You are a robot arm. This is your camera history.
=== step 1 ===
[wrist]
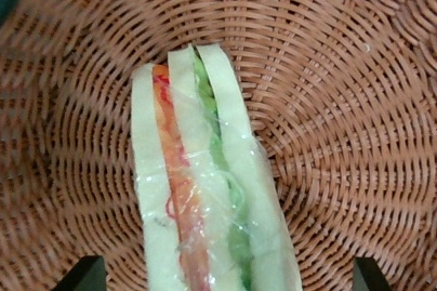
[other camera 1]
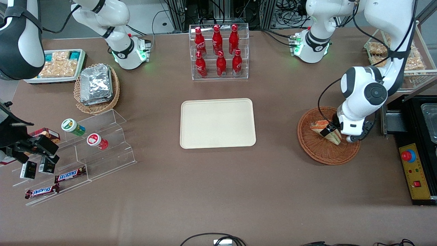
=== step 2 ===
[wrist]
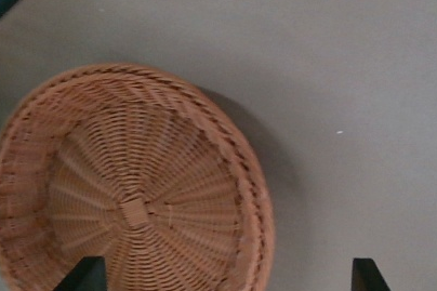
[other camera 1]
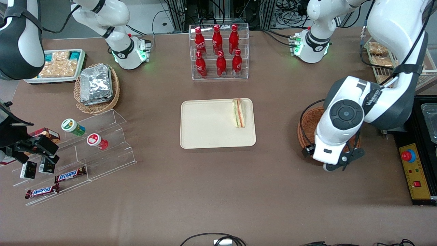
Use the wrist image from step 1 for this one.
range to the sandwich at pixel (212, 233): 0.146m.
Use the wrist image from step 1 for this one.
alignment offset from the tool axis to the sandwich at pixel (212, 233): 0.006m to the left, then 0.019m up.
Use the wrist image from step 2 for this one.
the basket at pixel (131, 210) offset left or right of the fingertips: 0.119m to the left.
